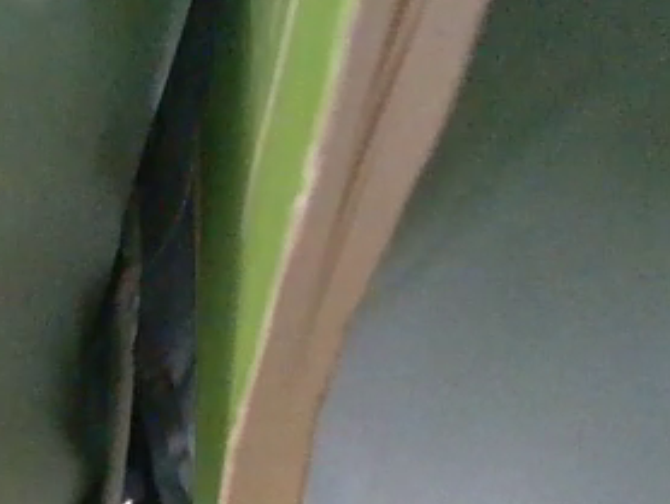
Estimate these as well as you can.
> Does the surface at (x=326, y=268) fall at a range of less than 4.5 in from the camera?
yes
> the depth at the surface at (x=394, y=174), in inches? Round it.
Approximately 2 in.
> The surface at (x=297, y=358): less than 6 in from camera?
yes
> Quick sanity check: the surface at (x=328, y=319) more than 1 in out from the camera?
yes
